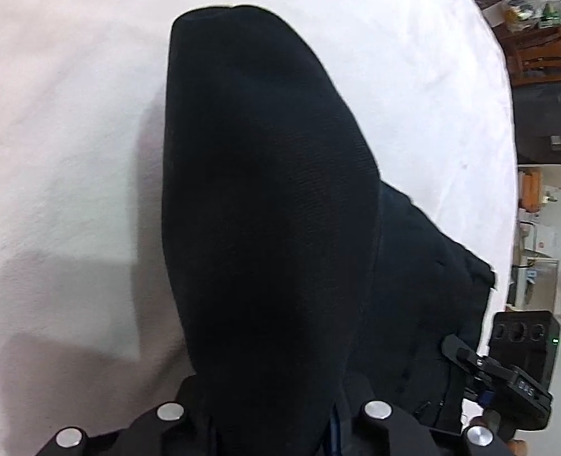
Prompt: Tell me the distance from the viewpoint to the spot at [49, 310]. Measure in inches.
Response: 3.4 inches

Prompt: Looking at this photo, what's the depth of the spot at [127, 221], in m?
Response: 0.108 meters

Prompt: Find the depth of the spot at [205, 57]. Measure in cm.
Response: 9.2 centimeters

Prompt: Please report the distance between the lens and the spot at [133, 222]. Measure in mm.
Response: 110 millimeters

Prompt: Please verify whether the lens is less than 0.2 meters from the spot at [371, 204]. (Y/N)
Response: Y

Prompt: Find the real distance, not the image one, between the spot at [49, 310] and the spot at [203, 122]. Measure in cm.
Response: 7.4 centimeters

